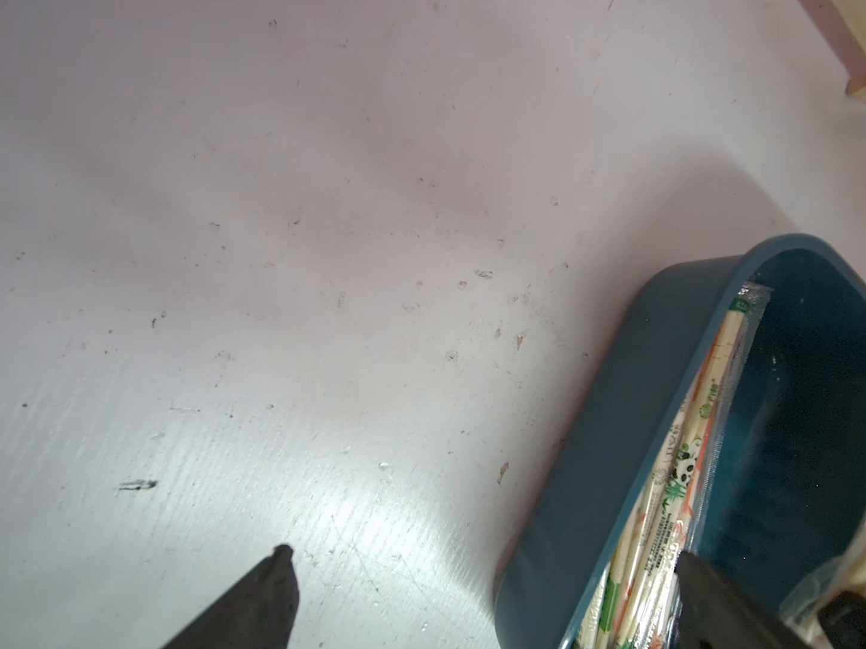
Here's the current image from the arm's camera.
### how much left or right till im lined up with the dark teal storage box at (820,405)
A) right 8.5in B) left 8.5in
A

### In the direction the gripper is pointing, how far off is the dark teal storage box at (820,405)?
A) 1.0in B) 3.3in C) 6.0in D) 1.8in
C

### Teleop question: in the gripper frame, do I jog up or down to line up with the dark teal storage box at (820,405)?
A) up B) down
B

